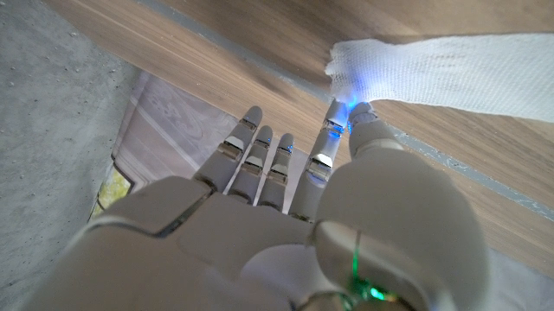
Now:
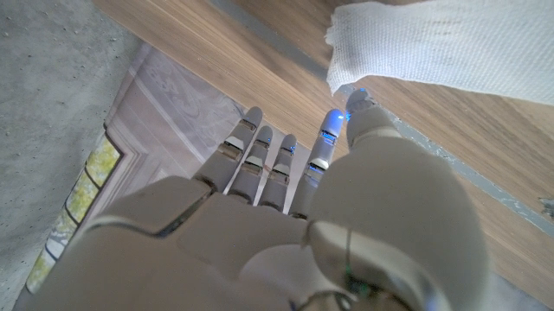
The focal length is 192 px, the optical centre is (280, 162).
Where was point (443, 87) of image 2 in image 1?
[450, 108]
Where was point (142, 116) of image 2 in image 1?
[147, 143]
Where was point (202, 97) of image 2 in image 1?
[204, 117]
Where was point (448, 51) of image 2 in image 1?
[454, 79]
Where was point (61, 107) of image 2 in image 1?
[70, 143]
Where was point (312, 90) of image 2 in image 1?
[315, 109]
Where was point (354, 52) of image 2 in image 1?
[356, 79]
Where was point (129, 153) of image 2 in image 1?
[139, 181]
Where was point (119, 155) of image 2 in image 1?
[130, 184]
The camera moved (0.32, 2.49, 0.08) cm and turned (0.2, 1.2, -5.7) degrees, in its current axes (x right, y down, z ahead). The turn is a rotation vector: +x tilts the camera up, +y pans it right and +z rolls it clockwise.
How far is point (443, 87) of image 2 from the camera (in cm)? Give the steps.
Match in image 1: (450, 108)
Lens distortion: small, but non-square pixels can throw off triangulation
Depth by eye ≈ 12.7 cm
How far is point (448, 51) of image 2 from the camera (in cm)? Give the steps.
Match in image 1: (454, 79)
Lens distortion: small, but non-square pixels can throw off triangulation
Depth by eye ≈ 10.6 cm
